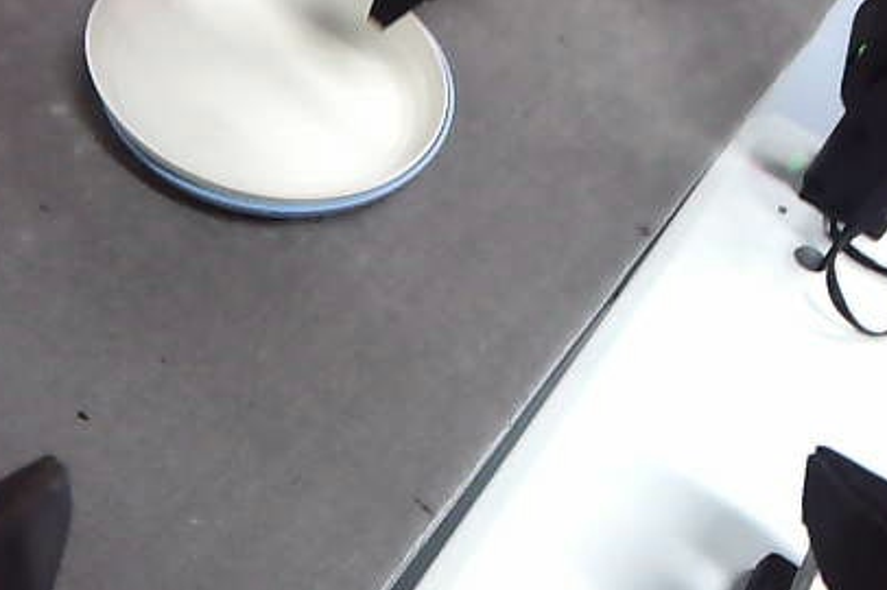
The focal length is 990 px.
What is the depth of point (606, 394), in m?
0.509
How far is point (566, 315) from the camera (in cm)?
53.4
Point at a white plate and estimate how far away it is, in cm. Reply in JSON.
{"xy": [261, 68], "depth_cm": 59.0}
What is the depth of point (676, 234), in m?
0.582
